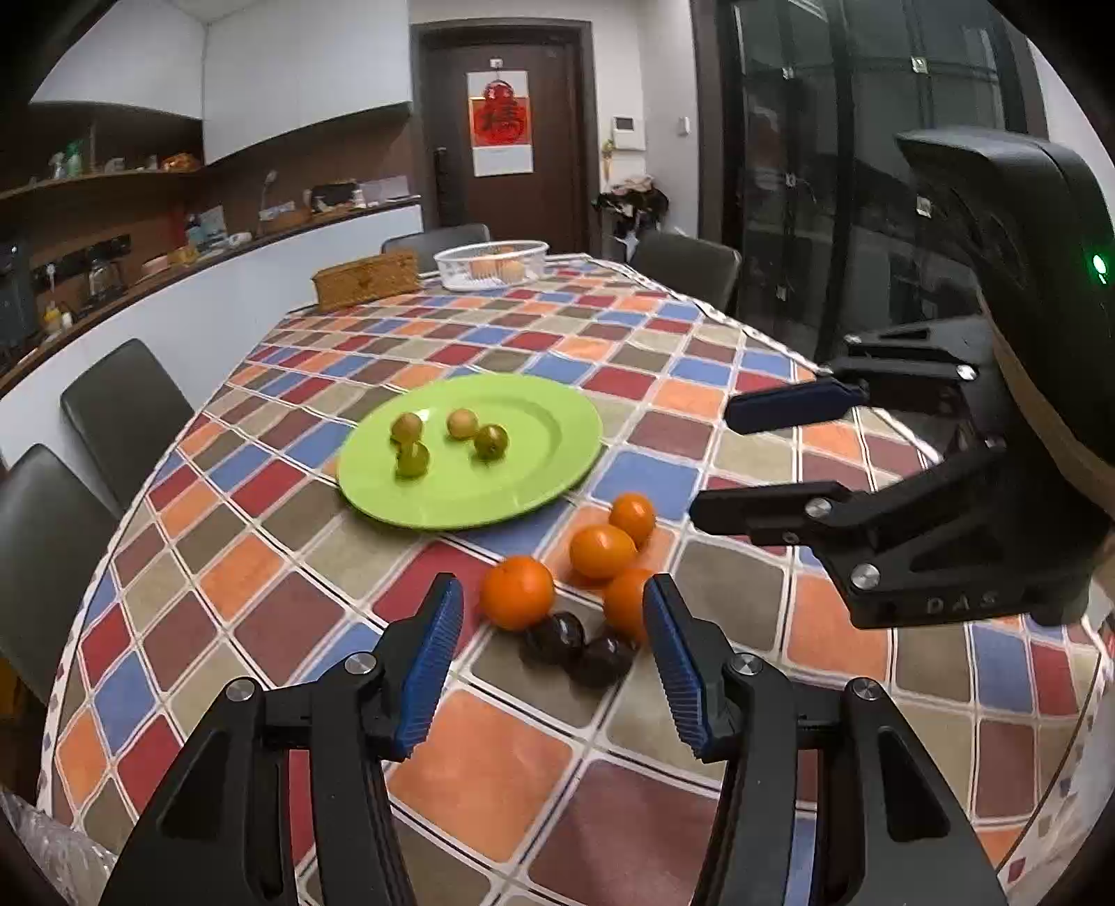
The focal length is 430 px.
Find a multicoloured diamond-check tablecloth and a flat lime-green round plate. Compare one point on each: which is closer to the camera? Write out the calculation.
Multicoloured diamond-check tablecloth: at (488, 767), depth ≈ 16.1 cm
Flat lime-green round plate: at (550, 460), depth ≈ 32.6 cm
Compare the depths: 16.1 < 32.6
Closer to the camera: multicoloured diamond-check tablecloth
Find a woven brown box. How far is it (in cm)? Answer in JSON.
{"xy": [365, 279], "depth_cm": 85.0}
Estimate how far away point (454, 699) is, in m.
0.189
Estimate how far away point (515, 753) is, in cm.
16.7
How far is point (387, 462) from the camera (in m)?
0.340
